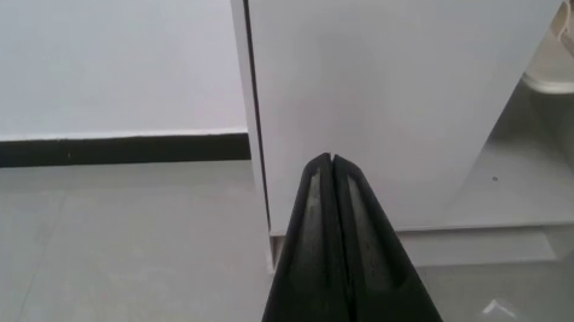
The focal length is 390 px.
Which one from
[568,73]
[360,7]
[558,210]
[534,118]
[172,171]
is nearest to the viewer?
[360,7]

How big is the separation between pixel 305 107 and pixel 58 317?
50.8cm

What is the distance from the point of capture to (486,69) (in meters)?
0.329

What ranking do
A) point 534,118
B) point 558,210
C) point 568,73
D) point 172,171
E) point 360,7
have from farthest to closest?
1. point 172,171
2. point 534,118
3. point 558,210
4. point 568,73
5. point 360,7

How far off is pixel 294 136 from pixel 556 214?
0.395 metres

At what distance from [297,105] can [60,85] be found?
0.455 metres

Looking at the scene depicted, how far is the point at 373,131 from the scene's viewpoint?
1.244 feet

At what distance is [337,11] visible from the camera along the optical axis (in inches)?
11.34

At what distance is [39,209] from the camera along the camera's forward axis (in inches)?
27.11

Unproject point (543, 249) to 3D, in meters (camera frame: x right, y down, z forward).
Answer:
(0.426, 0.147, 0.631)

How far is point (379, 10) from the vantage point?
289mm

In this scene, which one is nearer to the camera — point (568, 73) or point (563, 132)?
point (568, 73)

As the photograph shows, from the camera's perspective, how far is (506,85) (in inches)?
13.53

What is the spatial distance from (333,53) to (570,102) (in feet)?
1.440

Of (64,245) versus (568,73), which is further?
(64,245)

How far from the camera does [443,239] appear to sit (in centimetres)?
63.7

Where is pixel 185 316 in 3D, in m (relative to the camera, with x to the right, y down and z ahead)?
(-0.152, 0.233, 0.579)

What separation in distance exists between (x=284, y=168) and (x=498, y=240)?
43.8 cm

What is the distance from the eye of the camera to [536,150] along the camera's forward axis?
57.7 cm

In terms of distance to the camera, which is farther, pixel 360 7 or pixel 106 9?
pixel 106 9

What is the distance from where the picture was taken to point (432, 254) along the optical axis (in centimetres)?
63.0

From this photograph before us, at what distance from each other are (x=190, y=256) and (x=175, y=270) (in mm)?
33

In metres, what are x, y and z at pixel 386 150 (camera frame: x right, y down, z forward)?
(0.101, -0.010, 0.401)
